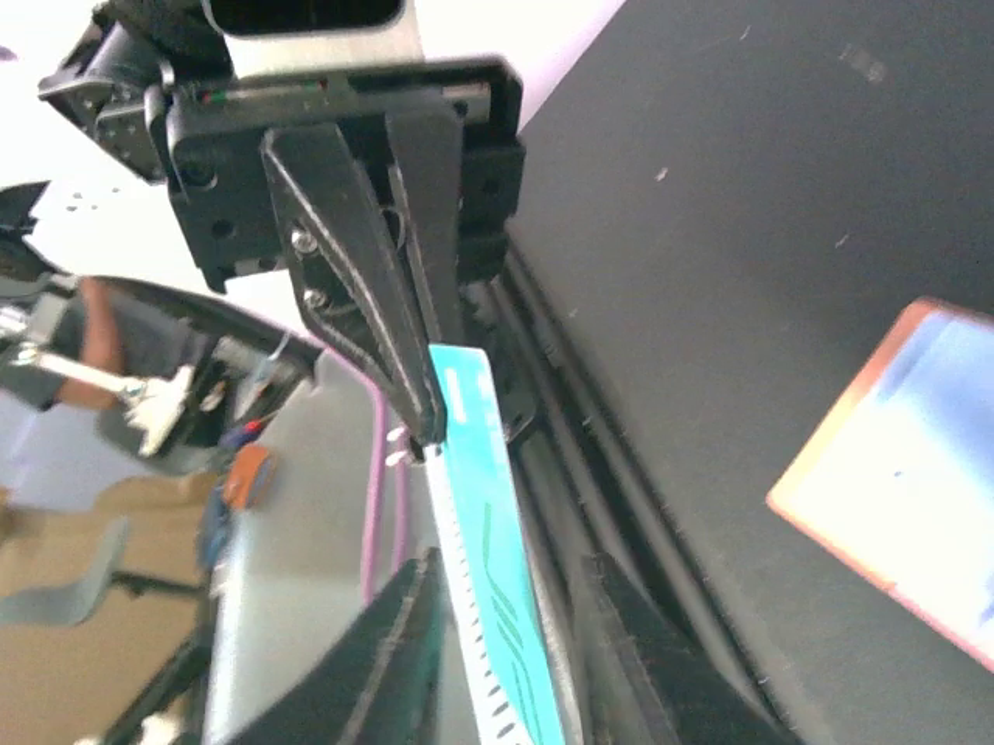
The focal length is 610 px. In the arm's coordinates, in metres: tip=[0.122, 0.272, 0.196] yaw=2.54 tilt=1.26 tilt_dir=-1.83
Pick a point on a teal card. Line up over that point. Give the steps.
Teal card: pixel (491, 526)
Where the gripper would land: (924, 724)
Error right in the picture ≈ -0.021 m
Error up in the picture ≈ 0.021 m
Picture right, in the arm's axes = (cos(yaw), sin(yaw)) = (cos(2.54), sin(2.54)) = (-0.824, 0.566)
Picture up, in the arm's axes = (-sin(yaw), cos(yaw)) = (-0.566, -0.824)
Move = error right × picture right + error up × picture up = -0.021 × (-0.824, 0.566) + 0.021 × (-0.566, -0.824) = (0.005, -0.029) m
New position = tip + move = (0.122, 0.272) + (0.005, -0.029) = (0.127, 0.243) m
Distance to move = √(0.005² + (-0.029)²) = 0.029 m
Already lined up (within 0.02 m)? 0.029 ≥ 0.02, so no
